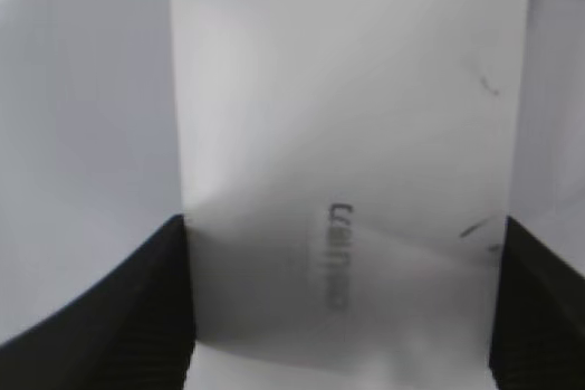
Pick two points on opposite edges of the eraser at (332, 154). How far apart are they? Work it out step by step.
Actual size ~ 5.9 cm
Endpoints: (181, 154), (512, 154)
Size in the image = 512 - 181 = 331 px
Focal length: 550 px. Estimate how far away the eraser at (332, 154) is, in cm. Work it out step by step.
Depth = focal length * actual size / size in the image = 550 * 5.9 / 331 = 9.8 cm
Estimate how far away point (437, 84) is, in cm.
9.1
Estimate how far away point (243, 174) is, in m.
0.099
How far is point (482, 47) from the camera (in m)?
0.090
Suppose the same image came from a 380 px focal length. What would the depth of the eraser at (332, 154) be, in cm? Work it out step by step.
Depth = focal length * actual size / size in the image = 380 * 5.9 / 331 = 6.8 cm
